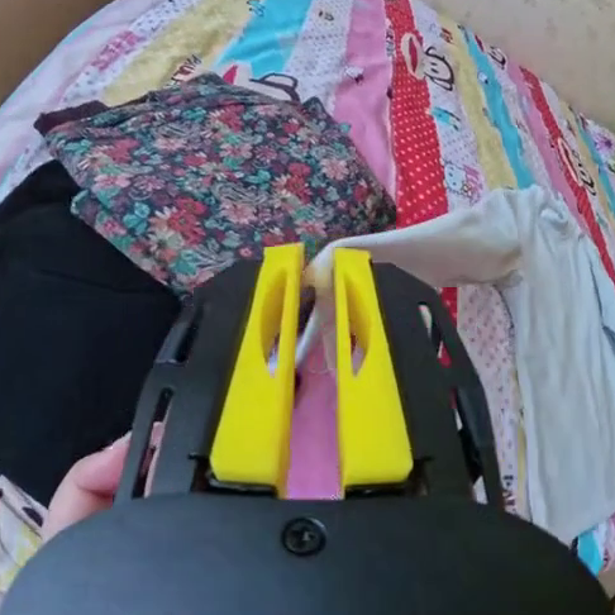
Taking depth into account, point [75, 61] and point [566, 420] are 112cm apart.
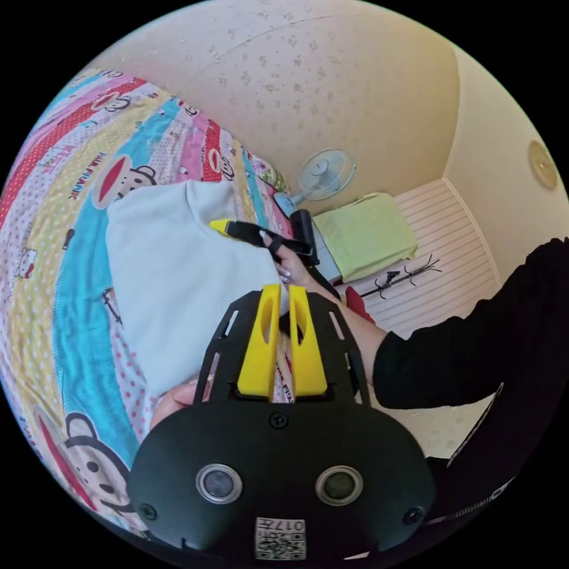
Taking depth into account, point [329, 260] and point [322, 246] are 22cm apart.
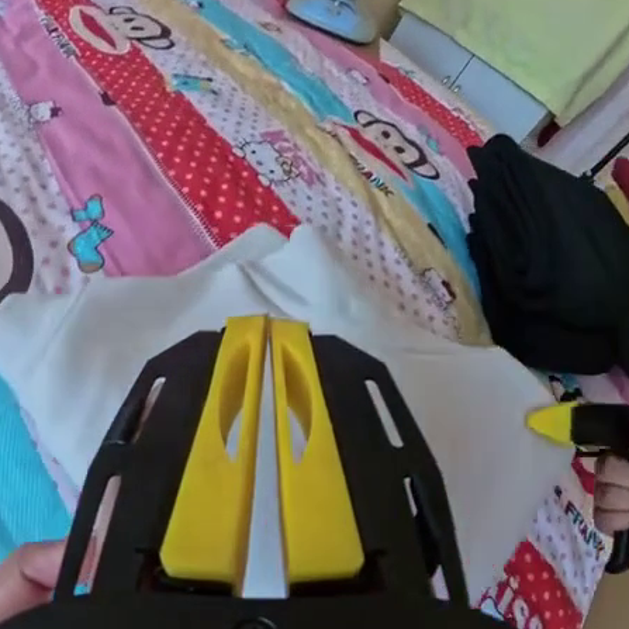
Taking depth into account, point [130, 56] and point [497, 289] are 70cm apart.
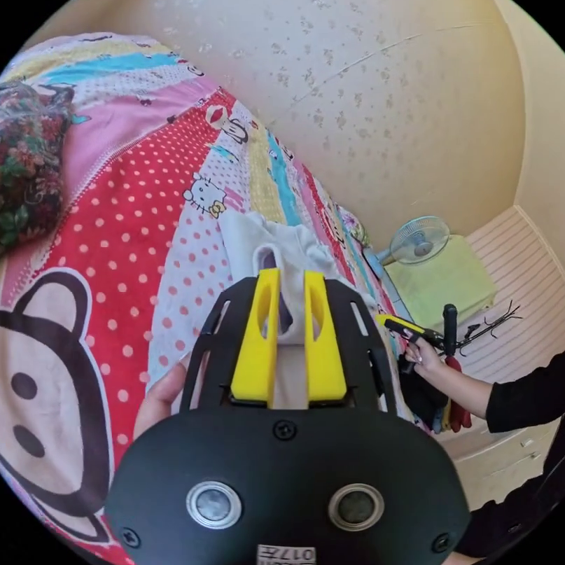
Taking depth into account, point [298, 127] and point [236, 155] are 83cm apart.
